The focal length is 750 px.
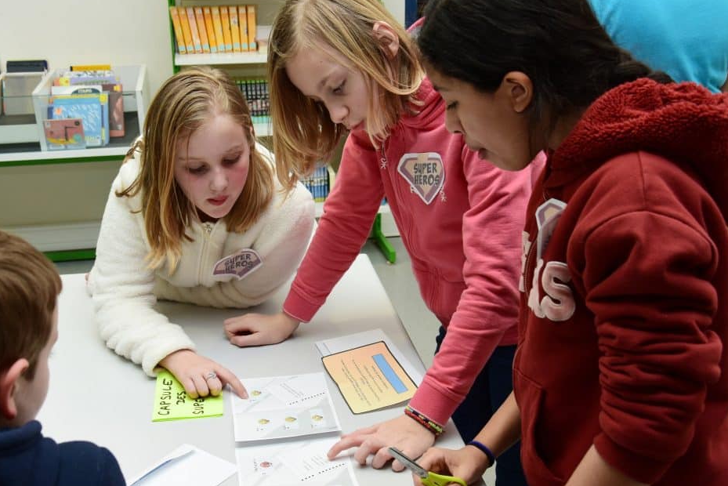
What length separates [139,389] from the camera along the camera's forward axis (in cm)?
129

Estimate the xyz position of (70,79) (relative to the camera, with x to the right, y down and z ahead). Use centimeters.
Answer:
(-123, -68, 317)

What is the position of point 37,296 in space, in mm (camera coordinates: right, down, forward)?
(-313, 52, 726)

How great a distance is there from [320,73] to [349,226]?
1.21 ft

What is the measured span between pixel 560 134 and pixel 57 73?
2.96m

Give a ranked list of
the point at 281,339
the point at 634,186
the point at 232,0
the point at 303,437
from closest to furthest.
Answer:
1. the point at 634,186
2. the point at 303,437
3. the point at 281,339
4. the point at 232,0

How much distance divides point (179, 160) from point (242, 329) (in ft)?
1.13

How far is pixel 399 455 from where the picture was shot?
1053 millimetres

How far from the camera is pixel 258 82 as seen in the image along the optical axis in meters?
3.41

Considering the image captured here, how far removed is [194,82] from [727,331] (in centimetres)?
101

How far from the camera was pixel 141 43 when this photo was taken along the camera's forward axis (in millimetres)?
3435

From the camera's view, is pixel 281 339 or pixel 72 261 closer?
pixel 281 339

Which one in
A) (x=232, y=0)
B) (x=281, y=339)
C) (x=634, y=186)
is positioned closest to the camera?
(x=634, y=186)

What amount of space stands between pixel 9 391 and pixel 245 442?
1.62ft

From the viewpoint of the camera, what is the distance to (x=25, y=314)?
715 mm

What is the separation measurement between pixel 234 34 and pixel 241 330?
6.79ft

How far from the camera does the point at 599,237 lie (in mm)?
703

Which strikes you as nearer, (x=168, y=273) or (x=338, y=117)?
(x=338, y=117)

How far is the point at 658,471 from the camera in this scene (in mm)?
748

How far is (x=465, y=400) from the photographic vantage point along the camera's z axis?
1518 mm

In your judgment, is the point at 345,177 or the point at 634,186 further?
the point at 345,177

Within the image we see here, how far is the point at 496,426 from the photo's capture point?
1.09 m

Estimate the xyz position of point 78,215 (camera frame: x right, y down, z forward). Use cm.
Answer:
(-138, -13, 365)
